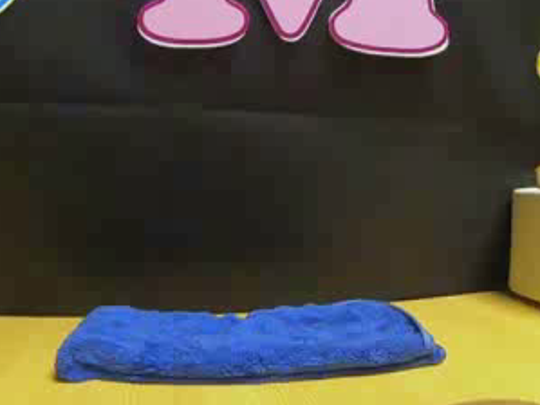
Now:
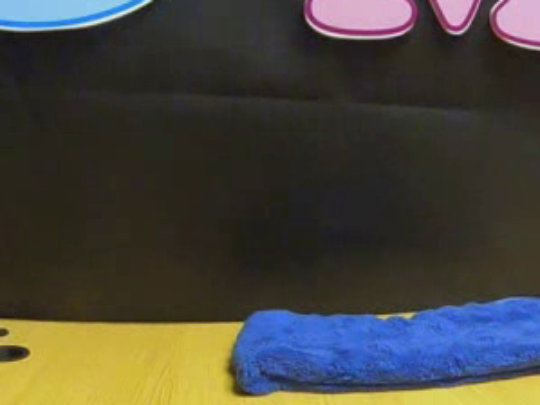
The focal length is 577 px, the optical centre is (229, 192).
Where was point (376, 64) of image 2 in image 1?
[216, 71]
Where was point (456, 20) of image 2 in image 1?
[291, 28]
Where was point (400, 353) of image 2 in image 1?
[208, 350]
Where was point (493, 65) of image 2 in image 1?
[338, 71]
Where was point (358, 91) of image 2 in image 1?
[197, 97]
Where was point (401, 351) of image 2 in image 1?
[211, 348]
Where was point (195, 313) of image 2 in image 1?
[55, 308]
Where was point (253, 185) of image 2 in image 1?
[92, 188]
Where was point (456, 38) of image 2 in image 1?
[292, 45]
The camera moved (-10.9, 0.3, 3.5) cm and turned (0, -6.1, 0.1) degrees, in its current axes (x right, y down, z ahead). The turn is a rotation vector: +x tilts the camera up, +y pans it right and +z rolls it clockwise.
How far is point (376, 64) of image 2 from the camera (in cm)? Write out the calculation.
In image 1: (216, 71)
Lens distortion: too large to triangulate
Depth by eye ≈ 57.9 cm
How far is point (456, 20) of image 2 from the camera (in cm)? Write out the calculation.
In image 1: (291, 28)
Lens distortion: too large to triangulate
Depth by eye ≈ 56.5 cm
